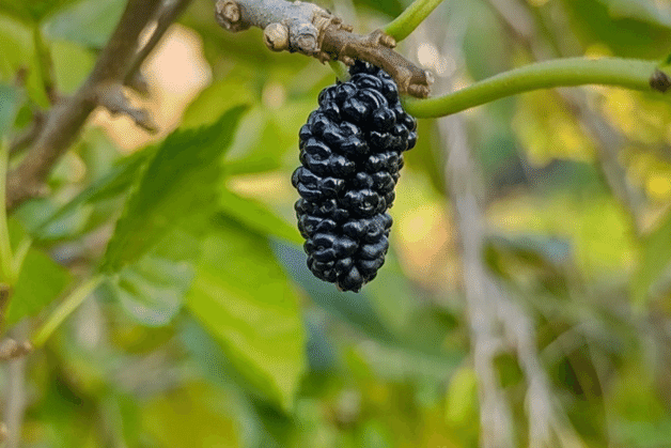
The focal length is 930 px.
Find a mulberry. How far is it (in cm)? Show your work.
Pixel: (352, 175)
Opposite edges: (337, 284), (367, 64)
Span in pixels = √((367 − 337)² + (284 − 64)²) = 222 px
Physical span ≈ 2.8 cm
Depth = focal length × physical span ÷ span in pixels = 930 × 2.8 ÷ 222 = 11.7 cm
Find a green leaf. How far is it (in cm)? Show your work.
Pixel: (250, 309)
Opposite edges: (218, 219), (289, 407)
Span in pixels = √((289 − 218)² + (407 − 219)²) = 201 px
Physical span ≈ 3.9 cm
Depth = focal length × physical span ÷ span in pixels = 930 × 3.9 ÷ 201 = 18.0 cm
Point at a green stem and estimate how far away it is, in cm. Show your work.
Pixel: (537, 81)
Opposite edges: (405, 105), (655, 62)
Span in pixels = √((655 − 405)² + (105 − 62)²) = 254 px
Physical span ≈ 3.0 cm
Depth = focal length × physical span ÷ span in pixels = 930 × 3.0 ÷ 254 = 11.0 cm
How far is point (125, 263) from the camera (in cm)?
14.9
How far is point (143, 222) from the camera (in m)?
0.143
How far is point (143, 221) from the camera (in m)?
0.143
